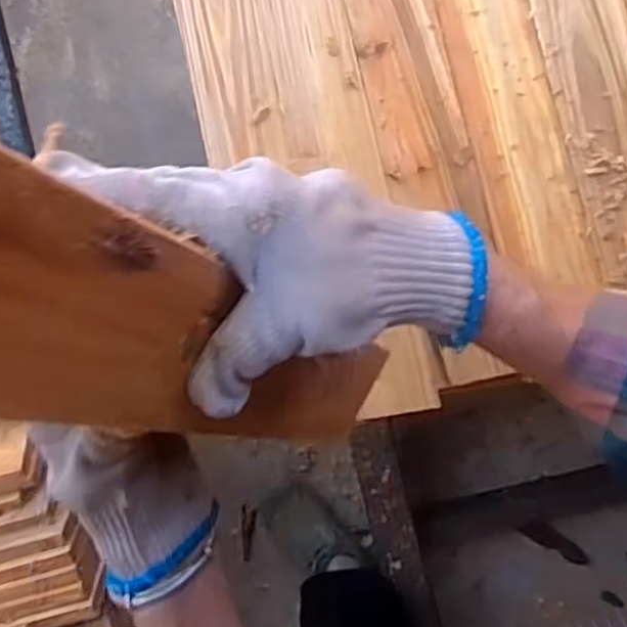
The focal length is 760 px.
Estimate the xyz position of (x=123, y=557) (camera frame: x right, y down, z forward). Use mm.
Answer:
(-95, 116, 397)

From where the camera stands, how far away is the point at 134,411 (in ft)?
0.954

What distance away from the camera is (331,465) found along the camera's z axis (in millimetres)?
1192

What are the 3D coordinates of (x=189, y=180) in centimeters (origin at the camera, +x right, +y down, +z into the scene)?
(-4.9, -5.4, 29.3)

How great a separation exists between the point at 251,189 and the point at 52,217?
0.332 ft

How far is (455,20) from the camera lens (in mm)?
595

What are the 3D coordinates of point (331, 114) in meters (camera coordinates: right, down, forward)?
(0.015, -0.169, 0.614)

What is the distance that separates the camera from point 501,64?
59.5cm

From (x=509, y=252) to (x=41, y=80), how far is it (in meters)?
0.900

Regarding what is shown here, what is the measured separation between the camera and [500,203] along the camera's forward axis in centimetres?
60.3

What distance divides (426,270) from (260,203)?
0.073 metres

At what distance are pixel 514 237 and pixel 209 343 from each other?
36.4cm

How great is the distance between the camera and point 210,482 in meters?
1.204

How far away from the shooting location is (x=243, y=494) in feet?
3.980

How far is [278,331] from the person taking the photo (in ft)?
0.974

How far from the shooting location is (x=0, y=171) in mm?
183
